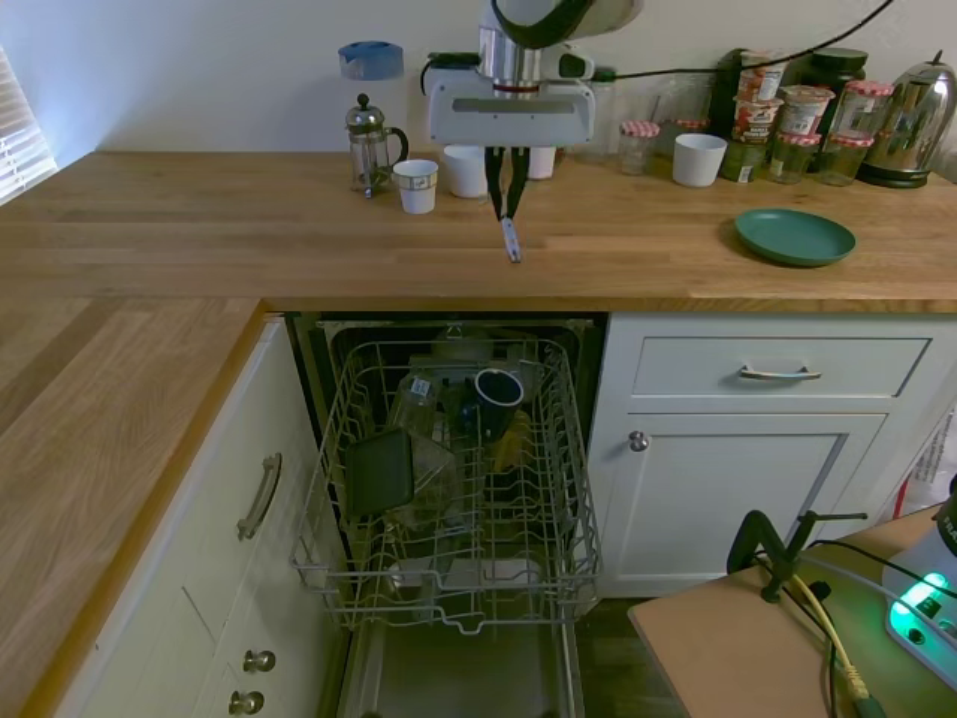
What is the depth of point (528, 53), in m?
0.637
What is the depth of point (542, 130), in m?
0.711
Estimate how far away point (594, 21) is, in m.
0.549
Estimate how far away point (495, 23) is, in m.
0.628
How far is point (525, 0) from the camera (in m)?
0.507
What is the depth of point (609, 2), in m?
0.541
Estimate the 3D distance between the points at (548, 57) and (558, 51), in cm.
1.4
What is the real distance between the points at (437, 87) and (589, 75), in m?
0.172
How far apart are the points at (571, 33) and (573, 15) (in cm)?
3.7
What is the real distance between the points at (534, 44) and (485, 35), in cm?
12.7
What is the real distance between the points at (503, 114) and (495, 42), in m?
0.080
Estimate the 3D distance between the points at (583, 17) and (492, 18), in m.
0.143
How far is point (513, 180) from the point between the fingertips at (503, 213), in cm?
5.0
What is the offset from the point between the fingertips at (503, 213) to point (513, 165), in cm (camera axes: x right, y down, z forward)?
1.1, -4.8, -4.7
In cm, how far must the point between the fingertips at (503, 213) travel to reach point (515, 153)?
8.3
